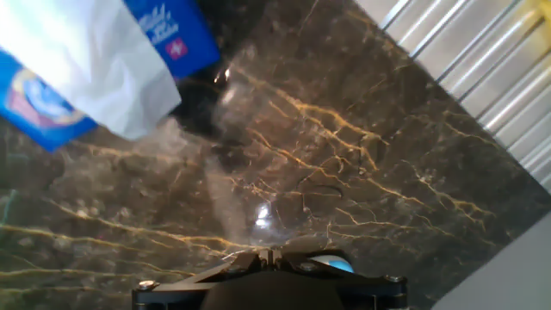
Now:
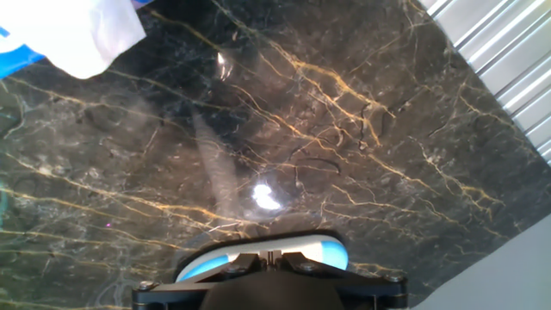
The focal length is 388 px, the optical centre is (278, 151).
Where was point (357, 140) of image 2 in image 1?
[356, 167]
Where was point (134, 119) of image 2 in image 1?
[161, 163]
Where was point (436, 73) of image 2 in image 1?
[421, 104]
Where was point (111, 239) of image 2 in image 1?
[137, 272]
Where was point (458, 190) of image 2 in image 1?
[451, 205]
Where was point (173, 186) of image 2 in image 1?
[194, 219]
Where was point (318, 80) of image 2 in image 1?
[320, 118]
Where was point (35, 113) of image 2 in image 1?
[77, 164]
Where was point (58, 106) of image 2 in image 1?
[97, 157]
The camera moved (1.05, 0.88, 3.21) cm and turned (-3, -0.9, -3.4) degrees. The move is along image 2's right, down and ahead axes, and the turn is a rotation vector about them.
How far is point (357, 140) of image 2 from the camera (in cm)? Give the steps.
Match in image 1: (356, 167)
Lens distortion: small
Corrected for the turn = (356, 167) rotated by (3, 0.9, 3.4) degrees = (362, 151)
Shift in y = 151 − 140 = 11 px
Pixels from centre = 151 − 151 = 0 px
Depth = (focal length × move down − pixels from centre × move ahead) / shift = (388 × 0.88 − 0 × 3.21) / 11 = (341.44 − 0) / 11 = 341.44 / 11 = 31.0 cm
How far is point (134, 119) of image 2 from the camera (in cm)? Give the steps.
Match in image 1: (161, 163)
Lens distortion: small
Corrected for the turn = (161, 163) rotated by (3, 0.9, 3.4) degrees = (168, 136)
Shift in x = 168 − 134 = 34 px
Pixels from centre = 168 − 278 = -110 px
Depth = (focal length × move right − pixels from centre × move ahead) / shift = (388 × 1.05 − (-110) × 3.21) / 34 = (407.4 − (-353.1)) / 34 = 760.5 / 34 = 22.4 cm
